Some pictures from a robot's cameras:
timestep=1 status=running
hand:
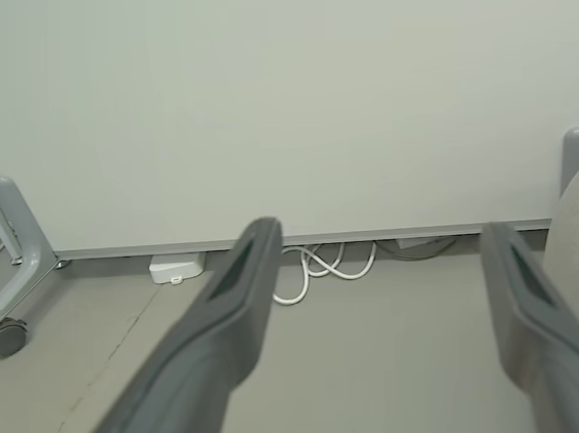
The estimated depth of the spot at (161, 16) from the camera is 73.2 cm.
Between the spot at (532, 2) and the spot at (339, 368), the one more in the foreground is the spot at (532, 2).
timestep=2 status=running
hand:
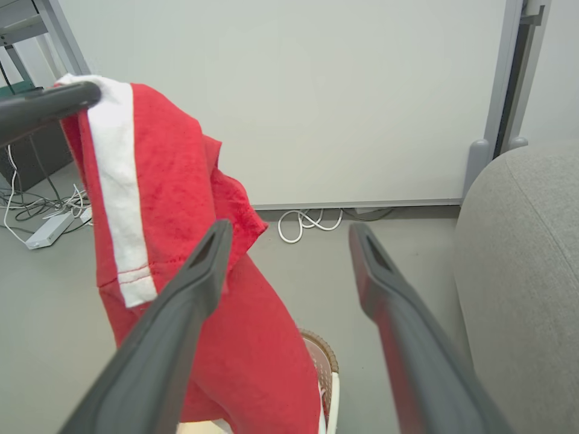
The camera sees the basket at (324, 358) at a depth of 41.8 cm.
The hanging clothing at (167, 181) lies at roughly 13.6 cm from the camera.
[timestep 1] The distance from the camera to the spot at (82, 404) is 78.9 cm.
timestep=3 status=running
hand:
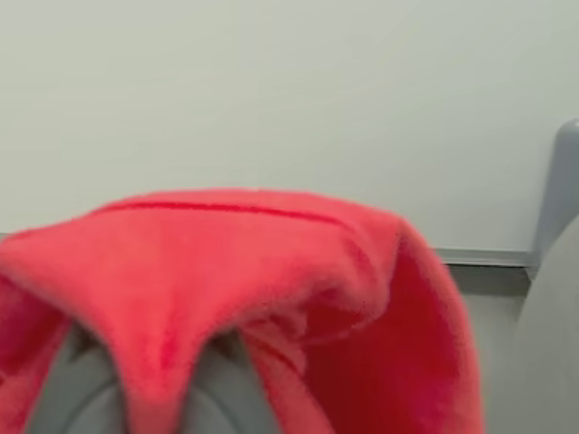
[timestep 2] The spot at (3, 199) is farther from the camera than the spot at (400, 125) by 85.7 cm.
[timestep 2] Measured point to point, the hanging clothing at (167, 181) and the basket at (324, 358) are 37.4 cm apart.
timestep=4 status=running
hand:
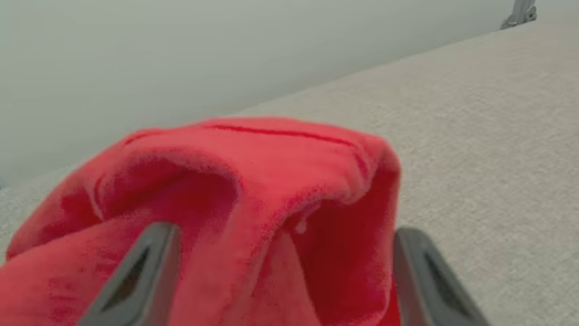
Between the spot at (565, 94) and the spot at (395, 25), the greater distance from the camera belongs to the spot at (395, 25).
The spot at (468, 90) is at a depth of 44.4 cm.
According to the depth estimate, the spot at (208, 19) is 69.6 cm from the camera.
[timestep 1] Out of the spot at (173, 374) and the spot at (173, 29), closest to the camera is the spot at (173, 374).
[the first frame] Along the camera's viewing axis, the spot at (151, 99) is 81.0 cm out.
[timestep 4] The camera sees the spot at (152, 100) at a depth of 69.8 cm.
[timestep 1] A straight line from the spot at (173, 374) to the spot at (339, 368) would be 68.2 cm long.
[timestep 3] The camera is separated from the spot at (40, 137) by 77.2 cm.
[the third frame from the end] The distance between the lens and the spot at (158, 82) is 74.1 cm.
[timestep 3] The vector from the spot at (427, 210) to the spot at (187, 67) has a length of 30.4 cm.
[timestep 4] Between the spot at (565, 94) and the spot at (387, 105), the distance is 14.4 cm.
